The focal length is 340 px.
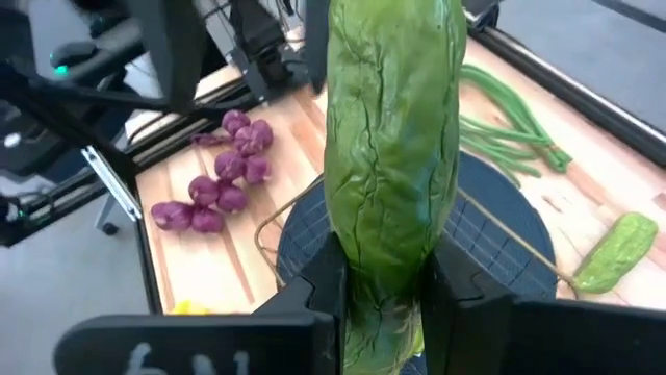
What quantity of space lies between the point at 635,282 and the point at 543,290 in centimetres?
10.0

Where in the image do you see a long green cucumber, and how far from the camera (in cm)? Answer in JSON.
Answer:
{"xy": [395, 156], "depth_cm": 7.4}

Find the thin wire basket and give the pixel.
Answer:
(278, 225)

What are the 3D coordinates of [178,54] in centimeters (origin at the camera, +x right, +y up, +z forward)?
(-5.8, 4.9, 12.4)

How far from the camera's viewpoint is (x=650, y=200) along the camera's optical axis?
0.437 meters

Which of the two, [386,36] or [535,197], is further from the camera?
[535,197]

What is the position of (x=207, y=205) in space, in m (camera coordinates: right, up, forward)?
(-0.214, -0.028, 0.558)

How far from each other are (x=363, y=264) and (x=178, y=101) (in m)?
0.087

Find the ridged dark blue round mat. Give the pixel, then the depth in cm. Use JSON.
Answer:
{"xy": [500, 213], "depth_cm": 47.7}

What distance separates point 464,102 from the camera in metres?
0.591

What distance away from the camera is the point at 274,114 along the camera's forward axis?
0.692 metres

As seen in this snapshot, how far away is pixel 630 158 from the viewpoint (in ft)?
1.547

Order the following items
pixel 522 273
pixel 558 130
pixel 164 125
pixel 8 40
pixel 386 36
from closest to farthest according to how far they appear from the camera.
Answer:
pixel 386 36 < pixel 522 273 < pixel 558 130 < pixel 164 125 < pixel 8 40

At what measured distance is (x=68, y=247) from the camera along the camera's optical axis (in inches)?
67.85

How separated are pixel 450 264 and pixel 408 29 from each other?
0.173 ft

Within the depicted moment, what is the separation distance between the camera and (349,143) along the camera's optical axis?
77 mm

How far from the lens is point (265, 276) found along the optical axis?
0.516m

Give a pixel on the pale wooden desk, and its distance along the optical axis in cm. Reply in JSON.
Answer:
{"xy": [208, 259], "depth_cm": 55.6}

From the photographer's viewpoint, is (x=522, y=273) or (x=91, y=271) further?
(x=91, y=271)

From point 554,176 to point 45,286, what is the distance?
2.141 metres

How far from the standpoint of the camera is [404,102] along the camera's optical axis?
7.1cm
